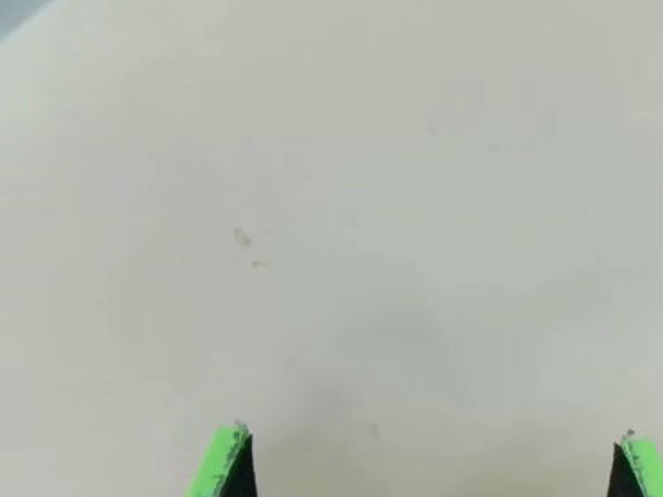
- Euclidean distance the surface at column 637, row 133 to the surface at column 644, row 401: 0.105 m
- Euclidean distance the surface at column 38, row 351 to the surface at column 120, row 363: 0.047 m
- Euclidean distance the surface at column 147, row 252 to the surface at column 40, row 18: 0.151 m
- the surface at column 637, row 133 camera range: 0.234 m
